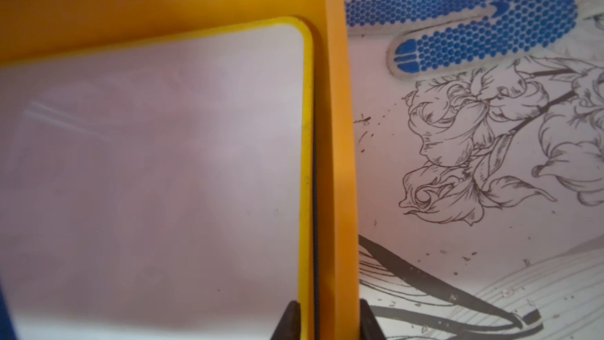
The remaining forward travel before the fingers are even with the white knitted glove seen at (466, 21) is 11.8 centimetres.
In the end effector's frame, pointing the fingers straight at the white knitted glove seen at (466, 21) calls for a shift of 9.0 centimetres right and 10.7 centimetres up.
